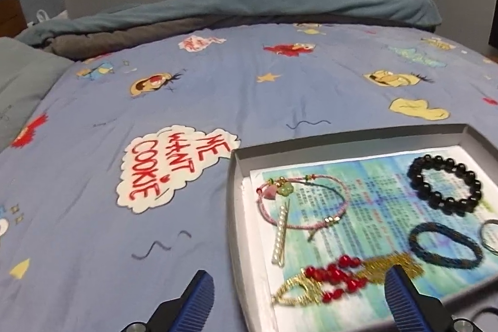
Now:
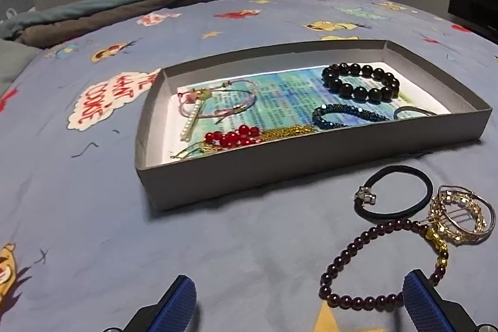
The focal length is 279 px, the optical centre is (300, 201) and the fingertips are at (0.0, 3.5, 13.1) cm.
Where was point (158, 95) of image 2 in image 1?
[234, 187]
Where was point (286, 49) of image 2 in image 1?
[369, 134]
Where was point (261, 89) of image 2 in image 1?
[348, 187]
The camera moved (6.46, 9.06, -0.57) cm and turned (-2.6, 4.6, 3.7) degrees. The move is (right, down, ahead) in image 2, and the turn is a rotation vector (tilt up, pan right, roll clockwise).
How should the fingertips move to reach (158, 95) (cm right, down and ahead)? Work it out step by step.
Match in image 1: (234, 187)
Lens distortion: too large to triangulate
Estimated depth ≈ 24.0 cm
Right of the camera ≈ -14.3 cm
Down from the camera ≈ -10.7 cm
From the fingertips = (right, down, depth) - fingertips = (-14.3, -10.7, 24.0) - (0.0, 3.5, 13.1) = (-14.3, -14.2, 10.9) cm
Between the fingers? no
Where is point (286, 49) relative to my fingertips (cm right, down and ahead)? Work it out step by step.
Match in image 1: (369, 134)
Lens distortion: too large to triangulate
Estimated depth ≈ 29.4 cm
Right of the camera ≈ -1.7 cm
Down from the camera ≈ -17.9 cm
From the fingertips = (right, down, depth) - fingertips = (-1.7, -17.9, 29.4) - (0.0, 3.5, 13.1) = (-1.7, -21.4, 16.3) cm
Between the fingers? no
